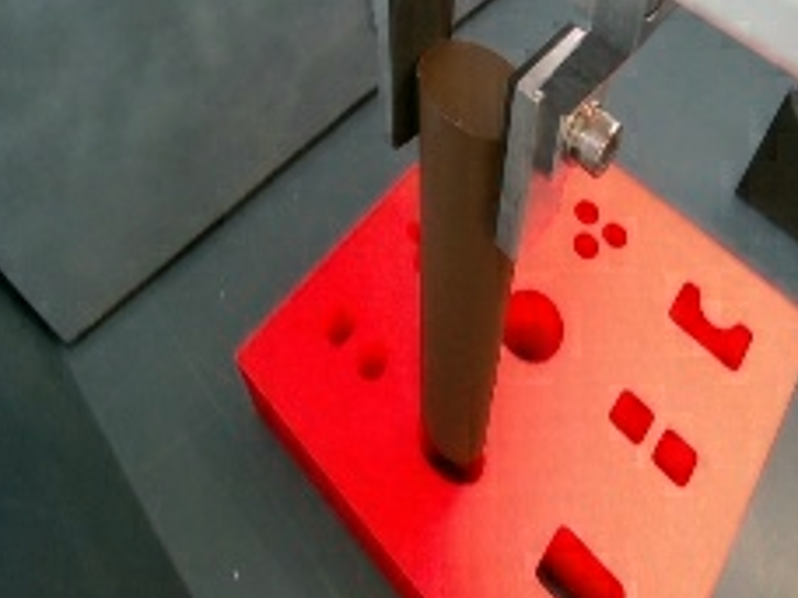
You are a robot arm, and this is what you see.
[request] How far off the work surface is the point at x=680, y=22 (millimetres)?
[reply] Its height is 0 millimetres.
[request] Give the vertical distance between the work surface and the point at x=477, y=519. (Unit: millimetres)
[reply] Its height is 49 millimetres.
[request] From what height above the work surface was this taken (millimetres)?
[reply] It's 305 millimetres up.
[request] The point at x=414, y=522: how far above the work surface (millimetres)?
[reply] It's 49 millimetres up.
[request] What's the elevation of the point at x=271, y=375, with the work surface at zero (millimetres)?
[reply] Its height is 50 millimetres.
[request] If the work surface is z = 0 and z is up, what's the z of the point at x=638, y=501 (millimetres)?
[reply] It's 49 millimetres up.
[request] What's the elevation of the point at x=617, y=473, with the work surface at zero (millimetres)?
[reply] Its height is 49 millimetres.
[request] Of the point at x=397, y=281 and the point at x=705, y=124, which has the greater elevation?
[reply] It's the point at x=397, y=281.
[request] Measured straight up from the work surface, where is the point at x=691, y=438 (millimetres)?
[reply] It's 50 millimetres up.
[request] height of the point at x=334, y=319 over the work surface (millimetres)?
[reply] It's 42 millimetres up.
